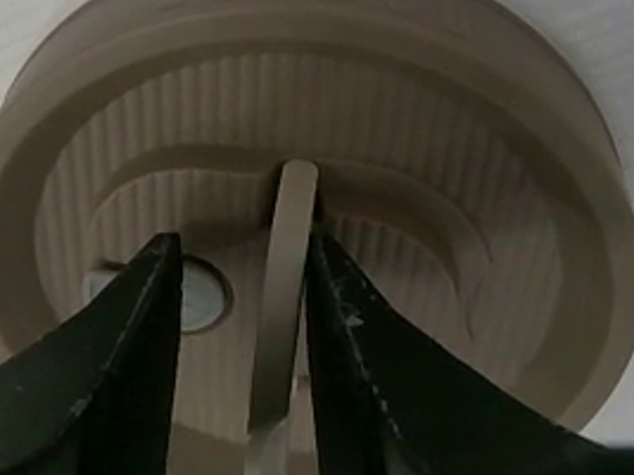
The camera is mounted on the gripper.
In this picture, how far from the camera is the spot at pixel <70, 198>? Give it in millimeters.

154

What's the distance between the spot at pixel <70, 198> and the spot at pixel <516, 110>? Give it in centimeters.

7.3

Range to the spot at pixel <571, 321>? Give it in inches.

6.3

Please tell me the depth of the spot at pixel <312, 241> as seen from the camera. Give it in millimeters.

143

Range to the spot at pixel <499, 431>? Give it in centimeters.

7.8

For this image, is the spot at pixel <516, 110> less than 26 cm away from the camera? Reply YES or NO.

YES.

